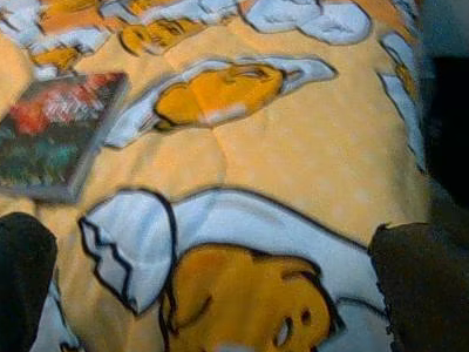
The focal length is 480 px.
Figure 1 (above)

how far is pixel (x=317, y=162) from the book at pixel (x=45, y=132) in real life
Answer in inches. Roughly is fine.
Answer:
11
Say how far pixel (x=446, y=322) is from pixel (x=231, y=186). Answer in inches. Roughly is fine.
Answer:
13
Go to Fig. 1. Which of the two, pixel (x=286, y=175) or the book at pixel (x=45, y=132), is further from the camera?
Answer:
book at pixel (x=45, y=132)
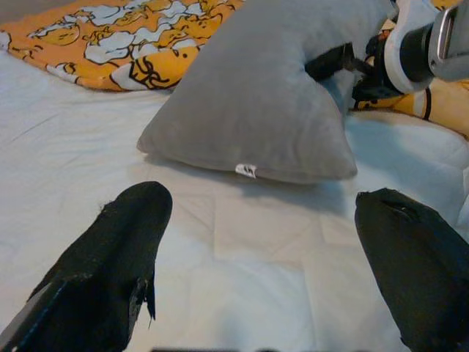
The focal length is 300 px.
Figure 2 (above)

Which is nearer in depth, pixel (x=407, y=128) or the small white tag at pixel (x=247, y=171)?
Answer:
small white tag at pixel (x=247, y=171)
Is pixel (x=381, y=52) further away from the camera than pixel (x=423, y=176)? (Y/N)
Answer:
N
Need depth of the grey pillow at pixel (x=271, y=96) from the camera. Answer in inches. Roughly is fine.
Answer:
12
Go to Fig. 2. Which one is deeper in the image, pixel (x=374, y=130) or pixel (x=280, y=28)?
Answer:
pixel (x=374, y=130)
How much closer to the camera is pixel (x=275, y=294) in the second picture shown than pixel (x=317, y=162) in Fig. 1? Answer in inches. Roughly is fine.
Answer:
5
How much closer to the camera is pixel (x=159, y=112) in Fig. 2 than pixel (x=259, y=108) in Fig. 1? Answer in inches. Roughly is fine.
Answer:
4
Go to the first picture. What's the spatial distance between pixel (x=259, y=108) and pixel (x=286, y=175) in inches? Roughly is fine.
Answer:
4
